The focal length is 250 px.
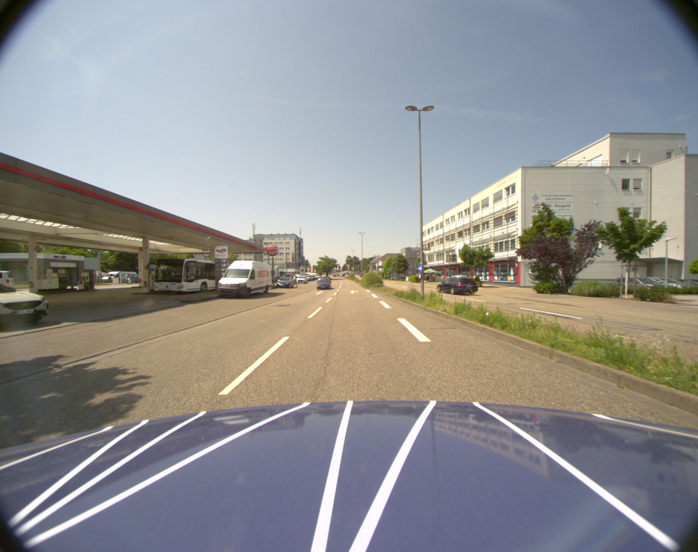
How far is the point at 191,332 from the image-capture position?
26.0 ft

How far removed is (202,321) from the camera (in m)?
9.49

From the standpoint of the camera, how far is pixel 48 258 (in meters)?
33.4

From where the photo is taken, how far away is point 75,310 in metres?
11.6

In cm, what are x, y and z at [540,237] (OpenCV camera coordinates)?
(1304, -283, 1679)

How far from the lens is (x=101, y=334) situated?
24.0 feet

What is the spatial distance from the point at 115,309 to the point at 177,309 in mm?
2986

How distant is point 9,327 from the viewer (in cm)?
720

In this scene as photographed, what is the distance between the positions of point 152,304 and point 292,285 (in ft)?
66.5

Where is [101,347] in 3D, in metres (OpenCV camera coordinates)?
(-6.28, 1.72, 6.18)

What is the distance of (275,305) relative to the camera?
14.7m

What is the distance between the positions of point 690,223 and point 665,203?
3.15 meters

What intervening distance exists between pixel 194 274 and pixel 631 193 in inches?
1922

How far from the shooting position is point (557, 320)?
9.05 metres

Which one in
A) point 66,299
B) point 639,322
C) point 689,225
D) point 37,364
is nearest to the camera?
point 37,364

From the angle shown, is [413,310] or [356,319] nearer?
[356,319]

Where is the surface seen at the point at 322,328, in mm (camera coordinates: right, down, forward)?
(-904, 1608, 7982)

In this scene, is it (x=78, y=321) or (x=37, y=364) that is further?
(x=78, y=321)

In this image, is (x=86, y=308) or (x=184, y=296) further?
(x=184, y=296)

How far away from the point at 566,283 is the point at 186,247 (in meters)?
39.1

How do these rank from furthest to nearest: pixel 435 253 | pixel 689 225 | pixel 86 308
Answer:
pixel 435 253
pixel 689 225
pixel 86 308

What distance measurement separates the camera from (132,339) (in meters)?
6.90

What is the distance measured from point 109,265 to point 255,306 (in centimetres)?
9304
